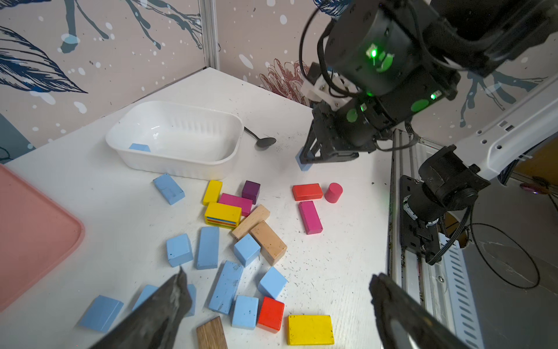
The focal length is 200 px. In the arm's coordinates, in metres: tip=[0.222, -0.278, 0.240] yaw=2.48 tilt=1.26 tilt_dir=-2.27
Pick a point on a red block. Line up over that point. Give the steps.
Red block: at (270, 319)
Going straight down, the gripper lands at: (255, 344)
Gap right in the image: about 0.016 m
Gap up in the image: about 0.020 m
Image right, in the arm's axes = (cos(yaw), sin(yaw)) = (cos(2.48), sin(2.48)) = (-0.789, 0.614)
Image up, in the arm's axes = (-sin(yaw), cos(yaw)) = (-0.614, -0.789)
Move = gap right * image right + gap up * image up = 0.016 * (-0.789, 0.614) + 0.020 * (-0.614, -0.789) = (-0.025, -0.006) m
Goal = tip + move = (0.222, -0.278) + (-0.025, -0.006) = (0.197, -0.284) m
Distance to move = sqrt((-0.025)^2 + (-0.006)^2) = 0.026 m
Lined up before moving (within 0.02 m)? 0.026 >= 0.02, so no
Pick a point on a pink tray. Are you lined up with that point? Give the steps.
Pink tray: at (53, 238)
Going straight down, the gripper lands at: (255, 344)
Gap right in the image: about -0.314 m
Gap up in the image: about 0.110 m
Image right, in the arm's axes = (cos(yaw), sin(yaw)) = (cos(2.48), sin(2.48)) = (-0.789, 0.614)
Image up, in the arm's axes = (-sin(yaw), cos(yaw)) = (-0.614, -0.789)
Move = gap right * image right + gap up * image up = -0.314 * (-0.789, 0.614) + 0.110 * (-0.614, -0.789) = (0.180, -0.280) m
Goal = tip + move = (0.222, -0.278) + (0.180, -0.280) = (0.402, -0.558) m
Distance to move = sqrt(0.180^2 + (-0.280)^2) = 0.333 m
Lined up (within 0.02 m)? 0.333 >= 0.02, so no
